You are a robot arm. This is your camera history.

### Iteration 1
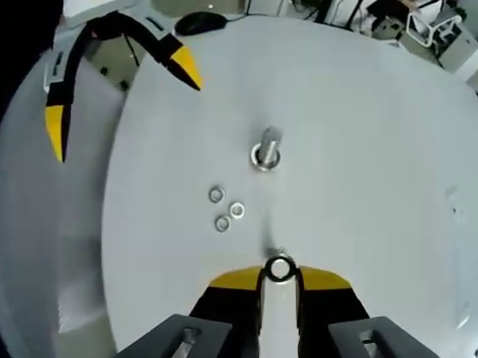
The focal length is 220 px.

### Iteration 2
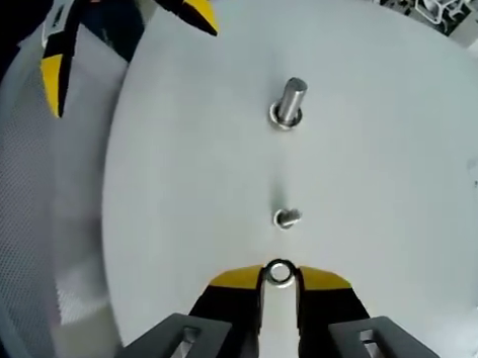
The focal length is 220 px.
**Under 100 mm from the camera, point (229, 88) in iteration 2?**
No.


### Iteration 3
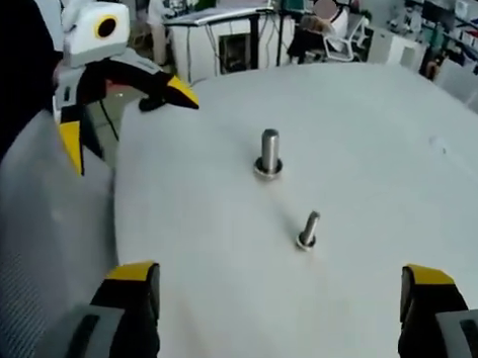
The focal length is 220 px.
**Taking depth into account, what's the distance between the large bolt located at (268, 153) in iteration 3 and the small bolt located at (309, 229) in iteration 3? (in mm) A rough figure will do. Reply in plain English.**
Looks like 105 mm.

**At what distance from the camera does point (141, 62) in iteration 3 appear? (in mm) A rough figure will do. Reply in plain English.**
It's roughly 219 mm from the lens.

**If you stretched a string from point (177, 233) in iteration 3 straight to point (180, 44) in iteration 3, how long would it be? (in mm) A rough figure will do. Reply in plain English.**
Roughly 2214 mm in a straight line.

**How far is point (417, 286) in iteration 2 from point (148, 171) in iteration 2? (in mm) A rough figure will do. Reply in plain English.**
364 mm

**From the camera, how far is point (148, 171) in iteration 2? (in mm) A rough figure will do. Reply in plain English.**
Looks like 224 mm.

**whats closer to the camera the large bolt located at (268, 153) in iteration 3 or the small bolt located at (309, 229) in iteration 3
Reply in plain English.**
Pretty sure it's the small bolt.

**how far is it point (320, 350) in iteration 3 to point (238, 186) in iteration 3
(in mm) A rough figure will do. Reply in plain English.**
roughly 212 mm

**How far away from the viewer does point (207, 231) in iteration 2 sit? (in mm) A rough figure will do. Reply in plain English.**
208 mm.

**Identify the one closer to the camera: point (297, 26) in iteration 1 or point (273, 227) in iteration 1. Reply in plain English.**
point (273, 227) in iteration 1

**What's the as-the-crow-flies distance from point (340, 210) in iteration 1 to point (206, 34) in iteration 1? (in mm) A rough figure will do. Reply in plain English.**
Best guess: 408 mm.

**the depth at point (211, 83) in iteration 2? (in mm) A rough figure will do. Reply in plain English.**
I'd estimate 250 mm.

